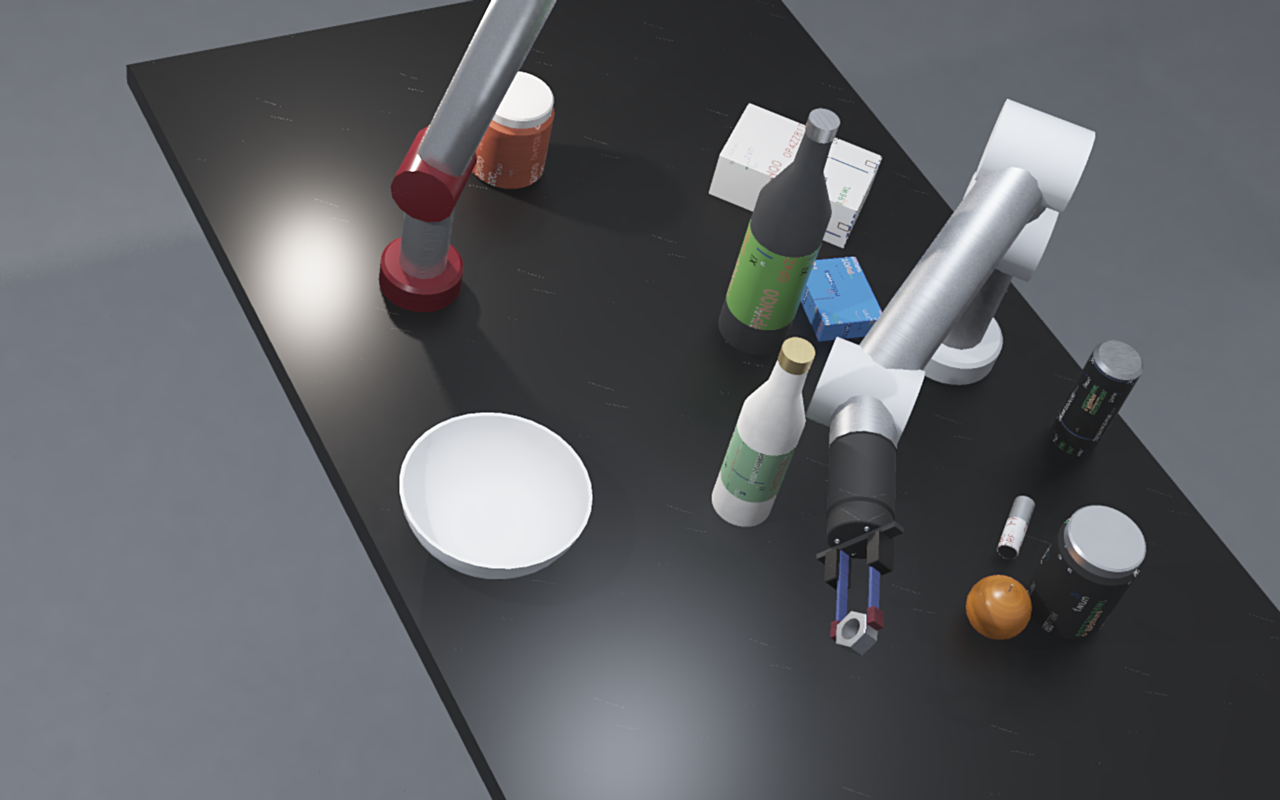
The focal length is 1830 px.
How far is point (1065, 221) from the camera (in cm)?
343.5
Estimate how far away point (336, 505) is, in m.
2.724
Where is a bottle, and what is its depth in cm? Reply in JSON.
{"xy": [781, 245], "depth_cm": 182.8}
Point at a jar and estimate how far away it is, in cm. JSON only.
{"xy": [517, 136], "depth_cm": 197.7}
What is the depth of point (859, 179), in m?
2.069
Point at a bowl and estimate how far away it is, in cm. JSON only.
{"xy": [494, 495], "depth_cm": 176.4}
